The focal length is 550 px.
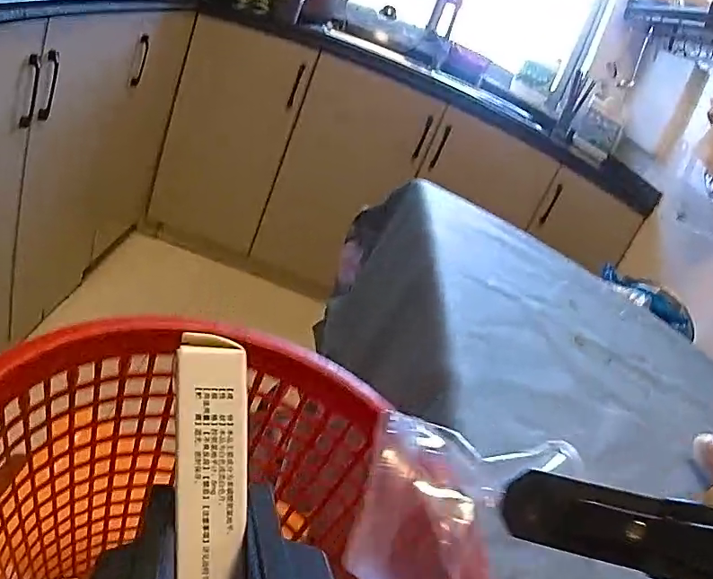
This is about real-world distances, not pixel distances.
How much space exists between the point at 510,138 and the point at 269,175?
2.293ft

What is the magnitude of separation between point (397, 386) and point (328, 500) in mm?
130

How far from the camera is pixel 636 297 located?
1.040m

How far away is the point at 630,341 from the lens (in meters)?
0.547

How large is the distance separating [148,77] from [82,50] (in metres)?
0.381

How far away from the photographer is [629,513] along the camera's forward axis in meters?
0.115

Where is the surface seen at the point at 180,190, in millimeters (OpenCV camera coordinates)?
(-519, -308, 1599)

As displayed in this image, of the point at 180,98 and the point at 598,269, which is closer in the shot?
the point at 180,98

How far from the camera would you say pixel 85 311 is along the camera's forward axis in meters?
1.245

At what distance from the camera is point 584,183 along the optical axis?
1519mm

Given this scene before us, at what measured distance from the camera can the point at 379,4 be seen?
1.837 meters

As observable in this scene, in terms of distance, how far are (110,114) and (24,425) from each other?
1.075 m

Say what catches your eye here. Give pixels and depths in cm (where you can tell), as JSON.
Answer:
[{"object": "red mesh basket", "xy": [55, 470]}, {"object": "flat white carton", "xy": [212, 479], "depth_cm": 9.8}, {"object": "grey-covered table", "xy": [531, 336], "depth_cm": 41.0}]

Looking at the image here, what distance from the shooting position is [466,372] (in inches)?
12.39

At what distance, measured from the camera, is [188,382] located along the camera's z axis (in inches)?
3.97

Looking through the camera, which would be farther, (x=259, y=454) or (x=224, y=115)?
(x=224, y=115)

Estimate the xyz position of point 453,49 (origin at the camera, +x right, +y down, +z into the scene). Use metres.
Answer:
(0.378, -0.837, 1.807)

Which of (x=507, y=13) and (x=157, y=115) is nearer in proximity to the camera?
(x=157, y=115)
